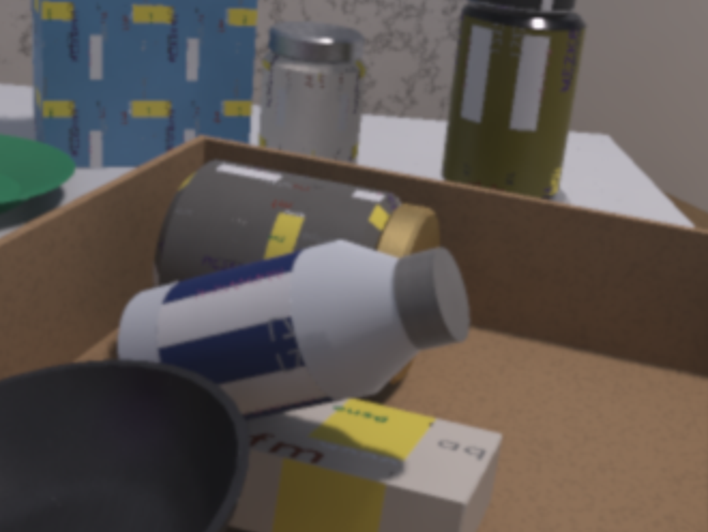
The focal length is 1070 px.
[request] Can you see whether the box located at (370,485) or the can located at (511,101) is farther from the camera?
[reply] The can.
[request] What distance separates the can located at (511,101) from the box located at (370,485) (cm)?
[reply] 32.6 cm.
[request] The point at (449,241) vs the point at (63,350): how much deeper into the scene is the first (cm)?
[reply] 7.0 cm.
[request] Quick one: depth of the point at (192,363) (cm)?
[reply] 33.5 cm.
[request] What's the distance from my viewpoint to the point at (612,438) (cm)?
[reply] 45.3 cm.
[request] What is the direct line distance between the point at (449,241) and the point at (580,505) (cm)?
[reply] 17.1 cm.
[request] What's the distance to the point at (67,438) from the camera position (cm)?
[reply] 32.0 cm.
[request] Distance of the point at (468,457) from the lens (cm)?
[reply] 36.7 cm.
